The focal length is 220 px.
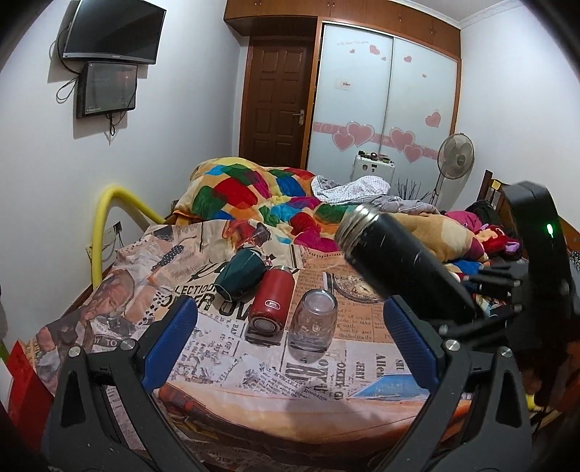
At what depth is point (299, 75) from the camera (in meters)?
2.191

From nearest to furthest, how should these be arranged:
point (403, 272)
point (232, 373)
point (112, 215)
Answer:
1. point (403, 272)
2. point (232, 373)
3. point (112, 215)

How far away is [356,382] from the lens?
267 millimetres

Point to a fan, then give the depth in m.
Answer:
(455, 160), 1.395 m

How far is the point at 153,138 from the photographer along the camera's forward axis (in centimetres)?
124.7

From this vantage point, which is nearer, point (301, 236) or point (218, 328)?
point (218, 328)

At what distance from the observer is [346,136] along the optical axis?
77.97 inches

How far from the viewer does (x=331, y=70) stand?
1.680 m

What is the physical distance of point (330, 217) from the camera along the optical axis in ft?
2.916

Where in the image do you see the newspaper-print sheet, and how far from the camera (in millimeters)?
(225, 349), 306 millimeters

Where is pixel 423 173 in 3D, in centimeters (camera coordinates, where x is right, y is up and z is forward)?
(139.2, 64.0, 196.8)

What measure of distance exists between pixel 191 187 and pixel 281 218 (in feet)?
1.337

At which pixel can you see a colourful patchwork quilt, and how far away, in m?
(254, 192), 0.872 m

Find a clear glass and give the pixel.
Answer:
(314, 325)

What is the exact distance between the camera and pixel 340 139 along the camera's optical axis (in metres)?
2.004

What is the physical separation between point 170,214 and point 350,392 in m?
1.832

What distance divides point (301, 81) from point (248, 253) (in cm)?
261.7

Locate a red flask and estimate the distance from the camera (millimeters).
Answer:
(272, 305), 324 millimeters

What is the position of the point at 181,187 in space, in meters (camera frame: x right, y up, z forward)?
(-0.965, 0.416, 1.771)

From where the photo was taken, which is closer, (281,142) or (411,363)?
(411,363)

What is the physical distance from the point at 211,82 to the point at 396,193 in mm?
2225

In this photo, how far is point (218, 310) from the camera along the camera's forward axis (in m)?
0.369

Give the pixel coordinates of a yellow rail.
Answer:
(98,227)
